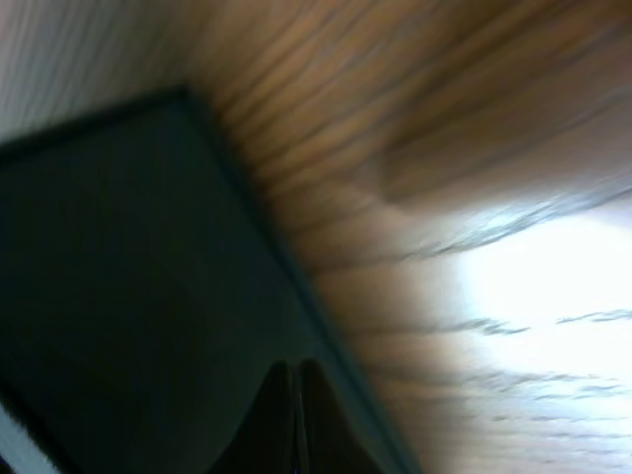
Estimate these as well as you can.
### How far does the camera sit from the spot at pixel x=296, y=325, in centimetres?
approximately 13.0 cm

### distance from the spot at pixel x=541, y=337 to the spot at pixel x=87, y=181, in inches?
approximately 4.5 in

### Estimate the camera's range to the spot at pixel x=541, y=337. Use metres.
approximately 0.107 m

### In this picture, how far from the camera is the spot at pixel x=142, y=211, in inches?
approximately 4.0 in

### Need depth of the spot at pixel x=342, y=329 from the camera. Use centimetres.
approximately 14.8 cm

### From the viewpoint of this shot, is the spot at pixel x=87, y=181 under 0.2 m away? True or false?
true

